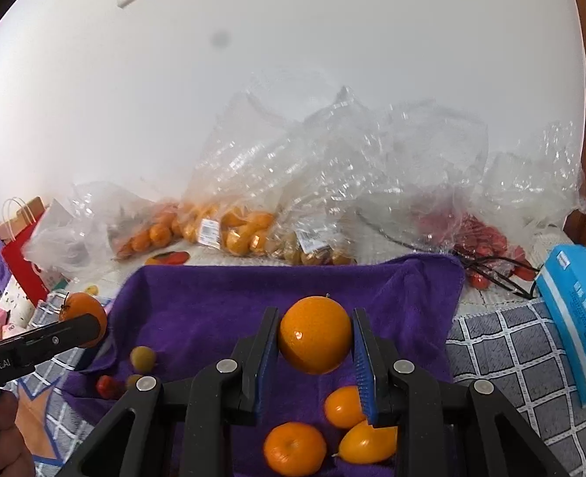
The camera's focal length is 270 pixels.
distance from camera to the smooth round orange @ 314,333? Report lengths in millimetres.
98 mm.
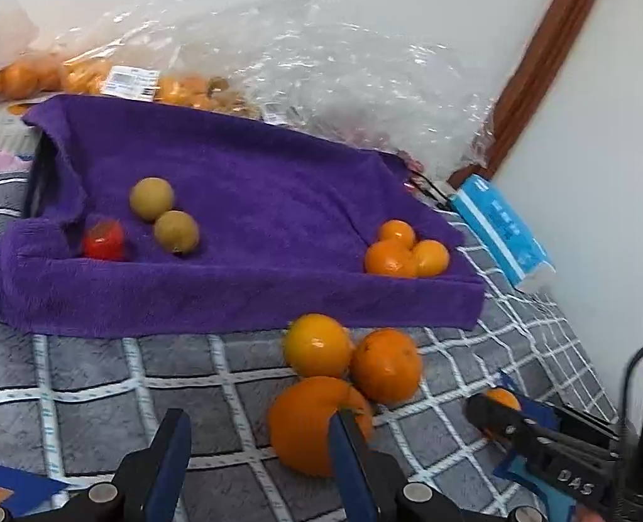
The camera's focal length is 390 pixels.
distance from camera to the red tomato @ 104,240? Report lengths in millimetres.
162 mm.
